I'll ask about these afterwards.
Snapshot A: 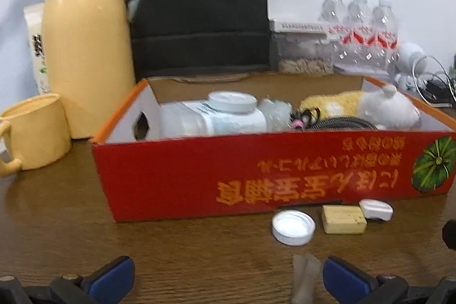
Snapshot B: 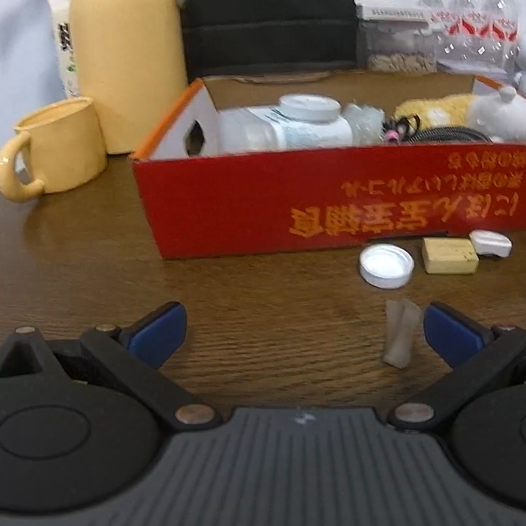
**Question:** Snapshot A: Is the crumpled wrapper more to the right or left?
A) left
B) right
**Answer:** B

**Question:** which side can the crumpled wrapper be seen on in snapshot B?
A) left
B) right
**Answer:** B

